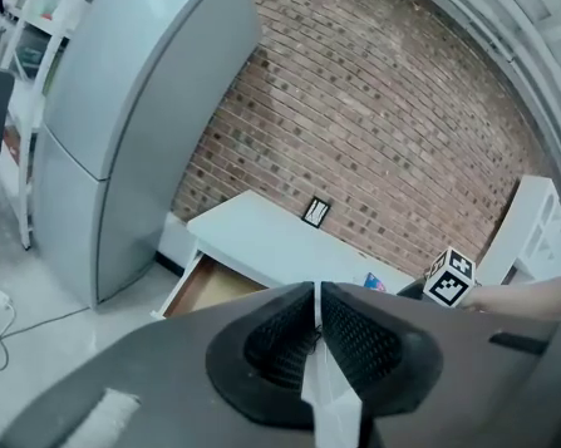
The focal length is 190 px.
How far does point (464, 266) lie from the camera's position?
9.70 inches

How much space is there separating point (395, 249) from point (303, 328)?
123.1cm

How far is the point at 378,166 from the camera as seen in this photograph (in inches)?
36.98

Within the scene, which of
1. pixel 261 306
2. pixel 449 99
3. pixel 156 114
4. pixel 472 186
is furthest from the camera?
pixel 472 186

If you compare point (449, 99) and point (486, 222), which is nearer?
point (449, 99)

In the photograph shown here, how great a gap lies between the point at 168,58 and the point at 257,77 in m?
0.577

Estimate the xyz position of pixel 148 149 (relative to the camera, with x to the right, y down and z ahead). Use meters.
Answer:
(-0.503, -0.252, 0.622)

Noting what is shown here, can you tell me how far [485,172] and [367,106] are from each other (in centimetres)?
104.8

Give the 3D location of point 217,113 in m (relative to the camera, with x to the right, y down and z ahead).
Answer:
(-0.369, -0.593, 0.932)

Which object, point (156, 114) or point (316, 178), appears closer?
point (156, 114)

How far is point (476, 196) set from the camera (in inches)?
36.11

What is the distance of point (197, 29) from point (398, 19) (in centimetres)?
119.9

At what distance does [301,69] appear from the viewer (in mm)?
805

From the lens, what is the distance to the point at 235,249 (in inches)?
20.49

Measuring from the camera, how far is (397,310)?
7.0 centimetres

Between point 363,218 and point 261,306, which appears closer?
point 261,306

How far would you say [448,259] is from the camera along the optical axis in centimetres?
25.9

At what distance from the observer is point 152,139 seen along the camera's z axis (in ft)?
1.990

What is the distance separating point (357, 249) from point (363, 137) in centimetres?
66.5

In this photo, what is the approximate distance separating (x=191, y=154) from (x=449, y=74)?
1723 millimetres

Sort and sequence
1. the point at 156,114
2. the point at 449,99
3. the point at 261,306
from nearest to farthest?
the point at 261,306 → the point at 156,114 → the point at 449,99

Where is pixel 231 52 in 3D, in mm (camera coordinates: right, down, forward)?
(-249, -726, 622)

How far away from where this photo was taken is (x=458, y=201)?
947 mm
